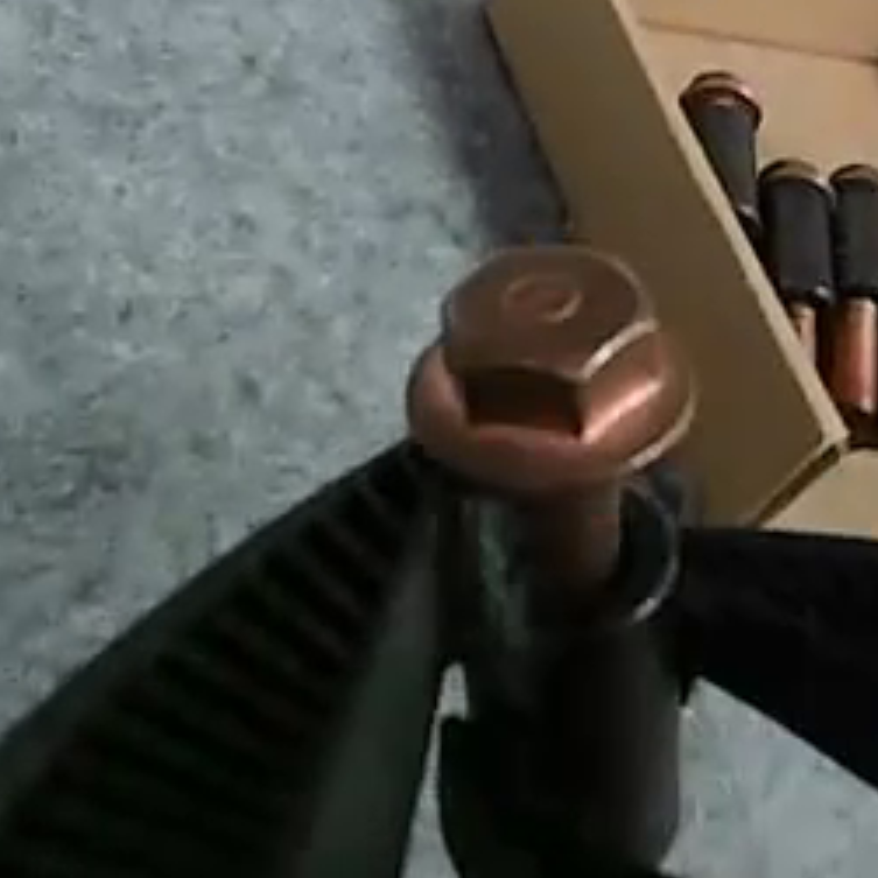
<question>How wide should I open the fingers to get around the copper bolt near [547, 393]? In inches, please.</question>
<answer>approx. 0.7 inches</answer>
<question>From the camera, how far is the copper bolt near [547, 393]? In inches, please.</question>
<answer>approx. 4.4 inches</answer>
